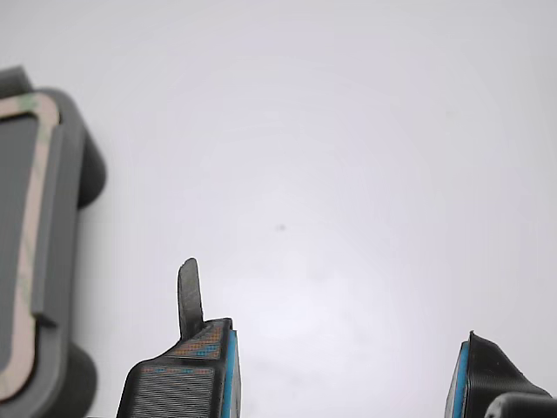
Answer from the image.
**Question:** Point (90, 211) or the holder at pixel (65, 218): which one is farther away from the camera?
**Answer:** point (90, 211)

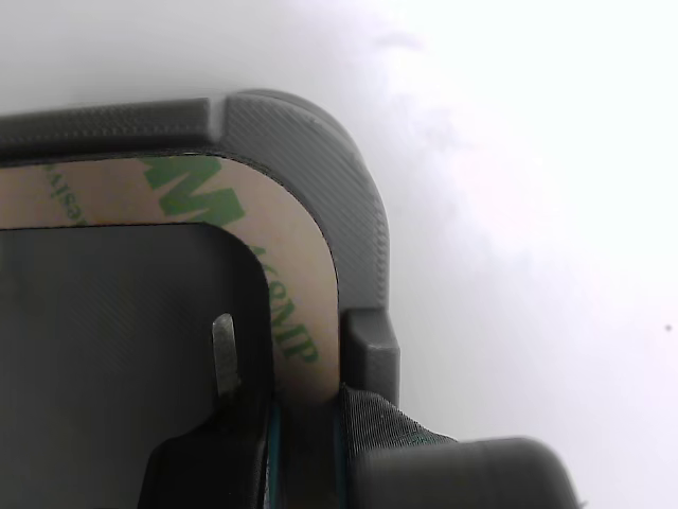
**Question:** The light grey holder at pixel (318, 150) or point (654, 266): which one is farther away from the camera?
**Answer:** point (654, 266)

